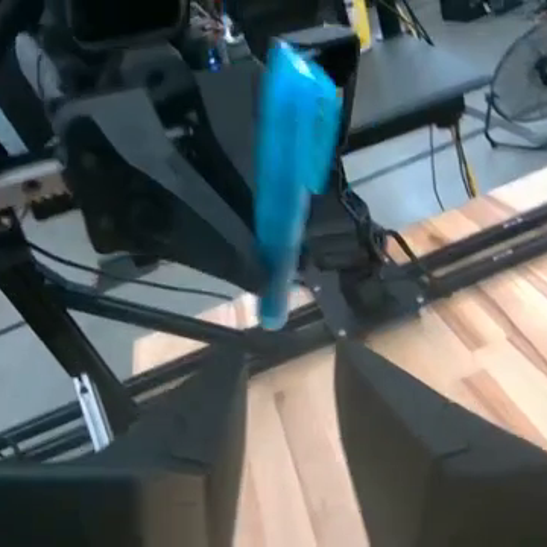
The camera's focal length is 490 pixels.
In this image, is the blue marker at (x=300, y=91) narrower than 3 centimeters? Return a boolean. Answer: true
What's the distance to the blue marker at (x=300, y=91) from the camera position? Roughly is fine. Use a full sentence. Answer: The distance between the lens and the blue marker at (x=300, y=91) is 10 centimeters.
